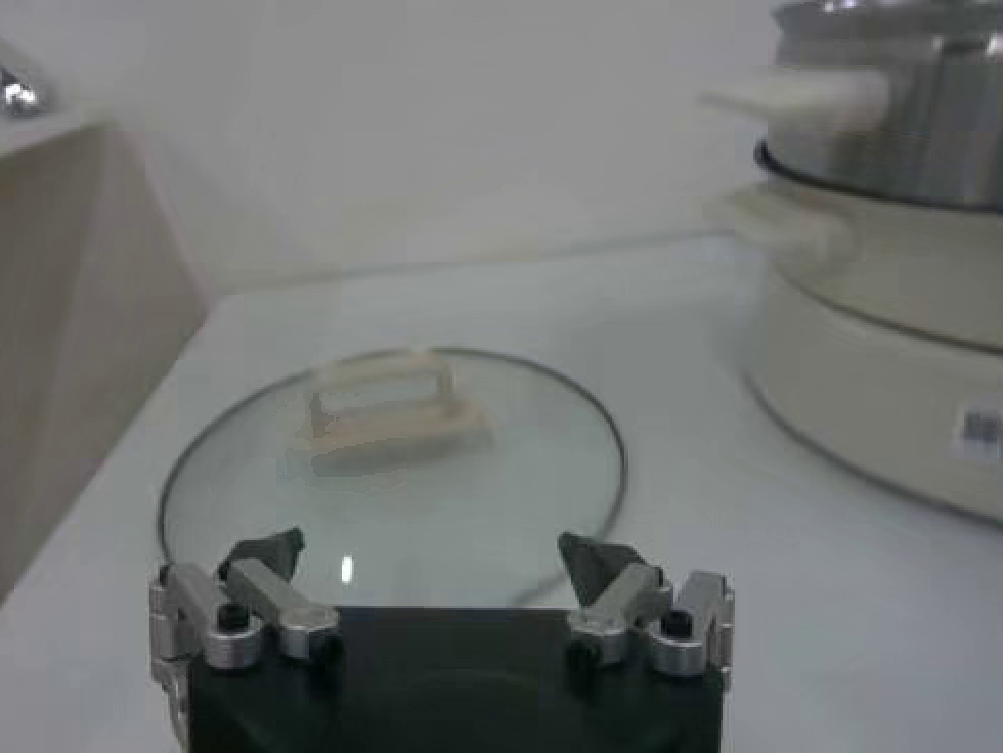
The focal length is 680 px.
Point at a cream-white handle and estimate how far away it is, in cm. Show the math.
Position in the image: (832, 101)
Edge pixels: (701, 100), (889, 100)
Size in pixels = 889 - 701 = 188 px
True size ≈ 8.3 cm
Distance from the camera = focal length × true size / size in pixels = 680 × 8.3 / 188 = 30.0 cm
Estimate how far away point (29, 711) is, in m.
0.301
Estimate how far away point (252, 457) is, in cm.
45.2
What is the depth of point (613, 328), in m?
0.540
